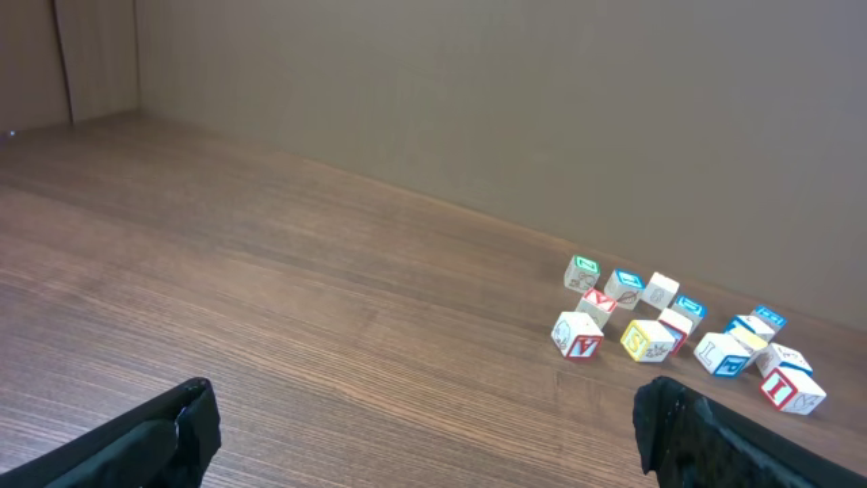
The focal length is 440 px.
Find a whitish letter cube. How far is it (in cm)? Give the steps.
Location: (576, 334)
Edges: (559, 319), (594, 353)
Apparent span = sqrt((594 - 559)^2 + (353 - 319)^2) = 49 px
True span ≈ 4.3 cm
Distance = focal length * true span / apparent span = 440 * 4.3 / 49 = 38.6 cm
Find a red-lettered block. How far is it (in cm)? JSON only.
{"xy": [598, 304], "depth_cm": 43.3}
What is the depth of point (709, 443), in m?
0.074
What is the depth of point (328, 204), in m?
0.532
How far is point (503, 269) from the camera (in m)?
0.502
